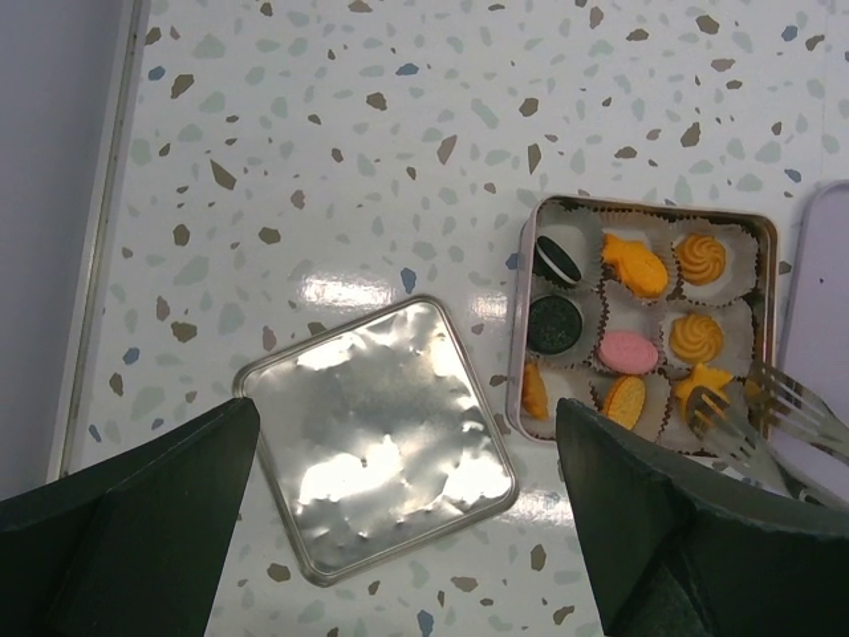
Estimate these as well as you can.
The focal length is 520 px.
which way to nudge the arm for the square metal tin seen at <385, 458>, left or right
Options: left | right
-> left
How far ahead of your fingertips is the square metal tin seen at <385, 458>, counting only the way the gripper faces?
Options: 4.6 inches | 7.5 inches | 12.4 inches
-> 4.6 inches
